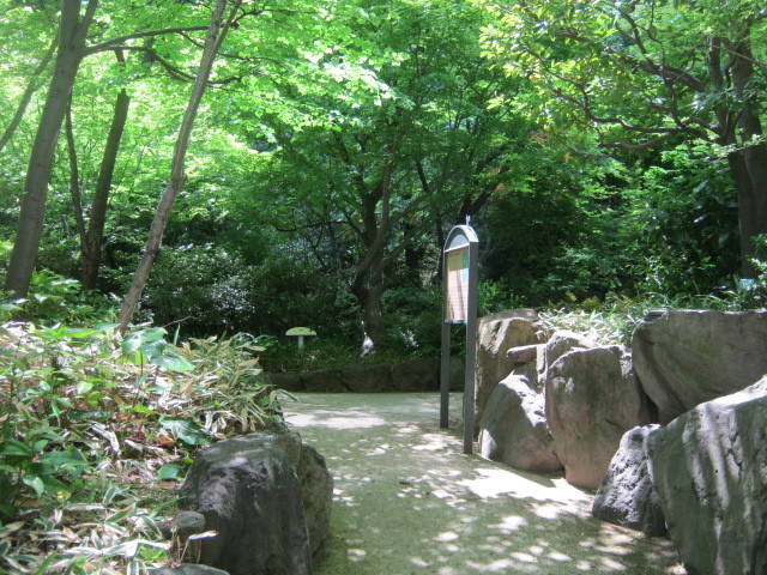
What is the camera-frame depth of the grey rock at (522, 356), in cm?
623.4
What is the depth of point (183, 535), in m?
2.326
